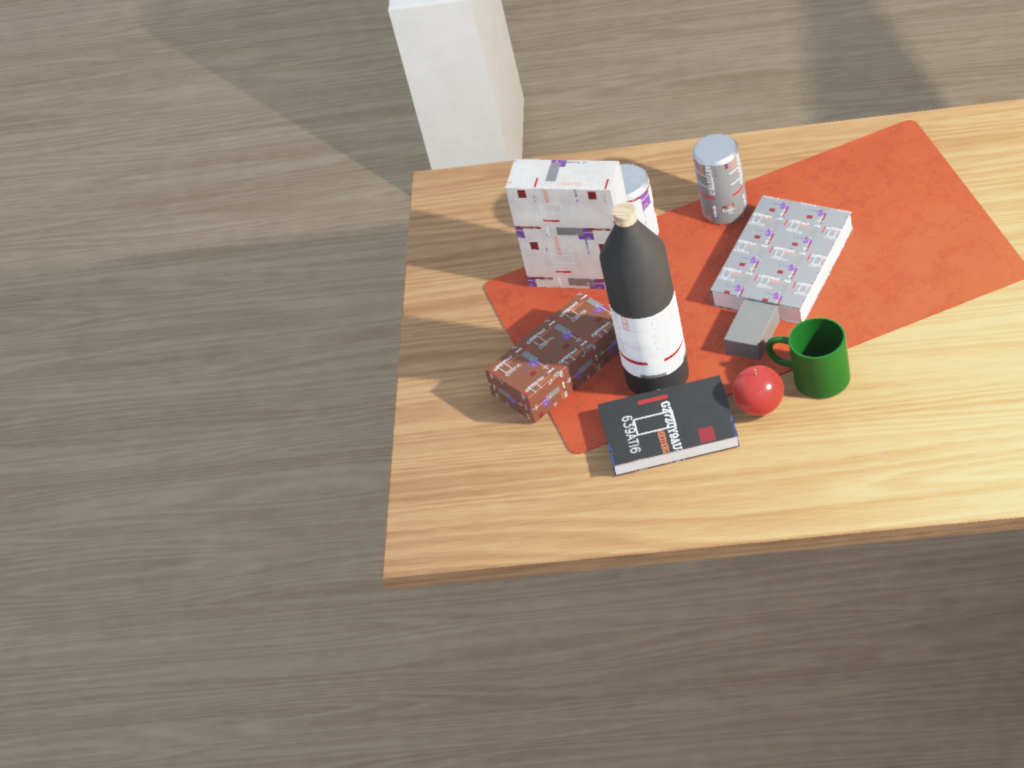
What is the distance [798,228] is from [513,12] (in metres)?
2.027

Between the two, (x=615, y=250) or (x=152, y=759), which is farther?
(x=152, y=759)

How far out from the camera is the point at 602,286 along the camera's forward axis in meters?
3.663

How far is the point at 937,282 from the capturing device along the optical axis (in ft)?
11.675

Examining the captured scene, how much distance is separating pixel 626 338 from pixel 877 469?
374 mm

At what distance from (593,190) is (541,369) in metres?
0.255

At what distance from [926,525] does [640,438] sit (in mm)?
402

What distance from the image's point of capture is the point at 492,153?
16.410ft

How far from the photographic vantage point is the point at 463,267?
12.317 ft

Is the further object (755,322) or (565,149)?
(565,149)

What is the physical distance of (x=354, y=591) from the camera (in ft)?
14.789

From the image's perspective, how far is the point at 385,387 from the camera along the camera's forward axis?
4835 millimetres

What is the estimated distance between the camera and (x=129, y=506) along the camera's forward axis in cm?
474.4

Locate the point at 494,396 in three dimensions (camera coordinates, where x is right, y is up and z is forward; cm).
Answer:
(-2.4, -1.7, 356.1)

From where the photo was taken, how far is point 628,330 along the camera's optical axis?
11.215 ft

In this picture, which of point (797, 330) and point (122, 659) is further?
point (122, 659)

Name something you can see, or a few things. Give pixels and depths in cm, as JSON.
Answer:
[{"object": "box", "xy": [564, 218], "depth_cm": 357.8}]

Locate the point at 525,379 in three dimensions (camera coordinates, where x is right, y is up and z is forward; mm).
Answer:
(18, 6, 3501)
